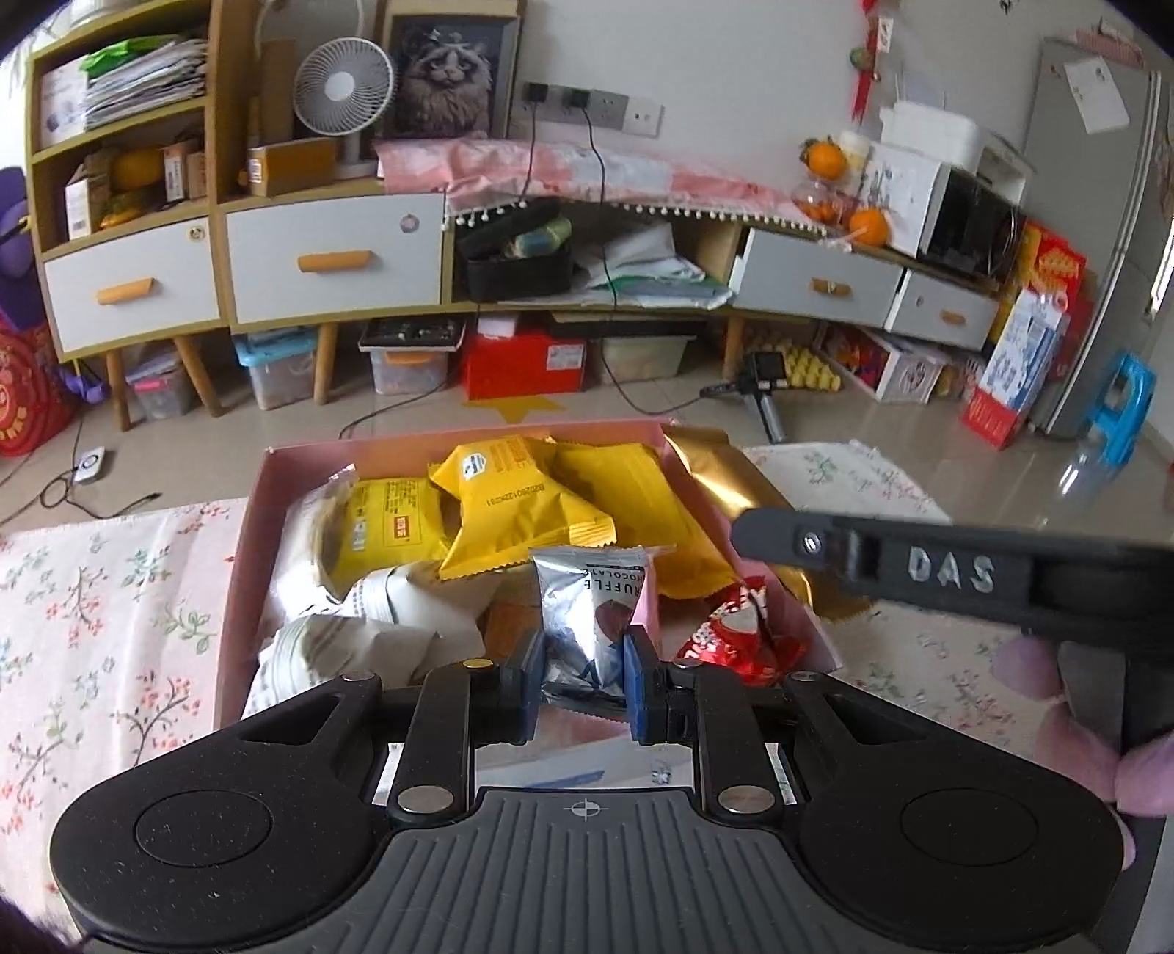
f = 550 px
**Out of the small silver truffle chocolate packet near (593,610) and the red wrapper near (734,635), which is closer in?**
The small silver truffle chocolate packet.

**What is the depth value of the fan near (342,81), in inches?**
25.1 in.

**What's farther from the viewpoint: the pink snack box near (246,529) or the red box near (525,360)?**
The red box.

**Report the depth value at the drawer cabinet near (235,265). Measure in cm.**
69.0 cm.

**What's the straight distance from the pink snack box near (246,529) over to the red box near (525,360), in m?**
0.828 m.

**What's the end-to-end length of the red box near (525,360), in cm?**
23.5 cm.

